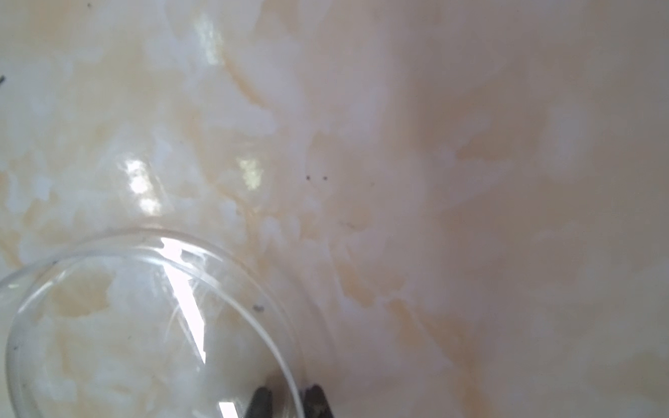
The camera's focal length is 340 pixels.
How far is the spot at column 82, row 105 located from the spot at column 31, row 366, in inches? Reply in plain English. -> The spot at column 82, row 105 and the spot at column 31, row 366 sit about 2.9 inches from each other.
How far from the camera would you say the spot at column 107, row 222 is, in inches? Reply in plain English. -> The photo places the spot at column 107, row 222 at a depth of 3.3 inches.
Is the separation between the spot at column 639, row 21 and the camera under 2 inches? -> no
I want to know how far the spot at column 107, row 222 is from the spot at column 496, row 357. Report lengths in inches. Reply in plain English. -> Measured point to point, the spot at column 107, row 222 and the spot at column 496, row 357 are 4.5 inches apart.
